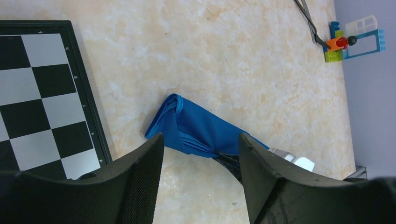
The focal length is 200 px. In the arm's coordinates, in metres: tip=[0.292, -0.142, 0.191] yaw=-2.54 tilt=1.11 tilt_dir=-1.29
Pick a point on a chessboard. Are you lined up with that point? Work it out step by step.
Chessboard: at (42, 93)
Going straight down, the gripper lands at: (136, 140)
Error right in the image ≈ -0.114 m
Error up in the image ≈ 0.050 m
Image right, in the arm's axes = (cos(yaw), sin(yaw)) = (cos(-2.54), sin(-2.54)) = (-0.824, -0.566)
Image up, in the arm's axes = (-sin(yaw), cos(yaw)) = (0.566, -0.824)
Move = error right × image right + error up × image up = -0.114 × (-0.824, -0.566) + 0.050 × (0.566, -0.824) = (0.122, 0.023) m
Target = tip + move = (0.292, -0.142) + (0.122, 0.023) = (0.414, -0.119) m
Length of the move = √(0.122² + 0.023²) = 0.124 m
Lined up (within 0.02 m)? 0.124 ≥ 0.02, so no
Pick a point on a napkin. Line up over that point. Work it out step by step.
Napkin: at (196, 126)
Going straight down, the gripper lands at: (136, 140)
Error right in the image ≈ 0.094 m
Error up in the image ≈ 0.023 m
Image right, in the arm's axes = (cos(yaw), sin(yaw)) = (cos(-2.54), sin(-2.54)) = (-0.824, -0.566)
Image up, in the arm's axes = (-sin(yaw), cos(yaw)) = (0.566, -0.824)
Move = error right × image right + error up × image up = 0.094 × (-0.824, -0.566) + 0.023 × (0.566, -0.824) = (-0.064, -0.072) m
Target = tip + move = (0.292, -0.142) + (-0.064, -0.072) = (0.228, -0.214) m
Length of the move = √((-0.064)² + (-0.072)²) = 0.096 m
Lined up to begin with (within 0.02 m)? 0.096 ≥ 0.02, so no
